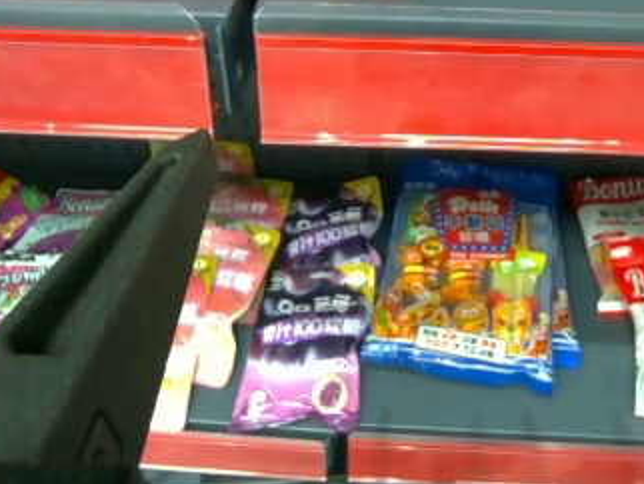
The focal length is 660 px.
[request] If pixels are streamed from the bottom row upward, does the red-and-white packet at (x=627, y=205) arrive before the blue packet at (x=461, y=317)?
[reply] No.
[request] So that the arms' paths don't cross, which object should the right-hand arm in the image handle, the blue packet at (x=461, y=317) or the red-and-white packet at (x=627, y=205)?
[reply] The red-and-white packet.
